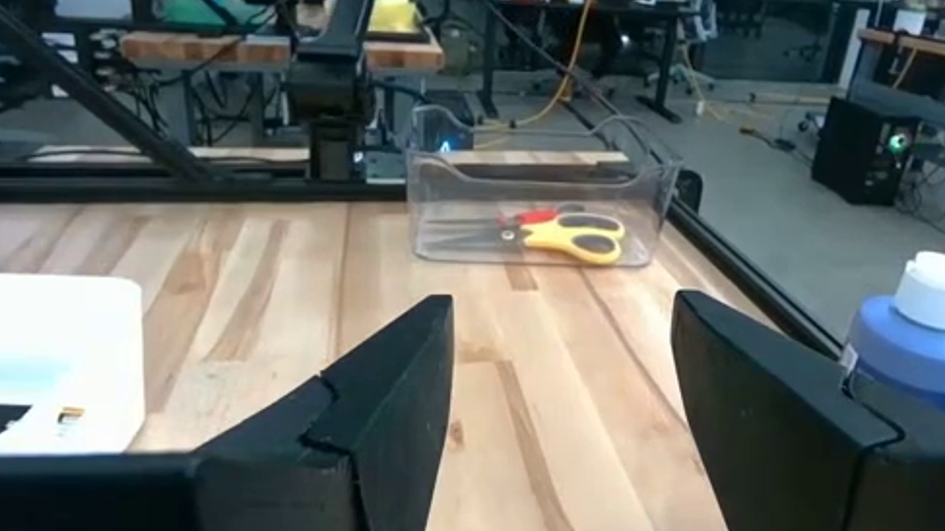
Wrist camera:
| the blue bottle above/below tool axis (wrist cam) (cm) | 7.9 down |
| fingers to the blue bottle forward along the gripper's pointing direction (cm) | 12.2 |
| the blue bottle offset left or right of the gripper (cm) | 14.9 to the right |
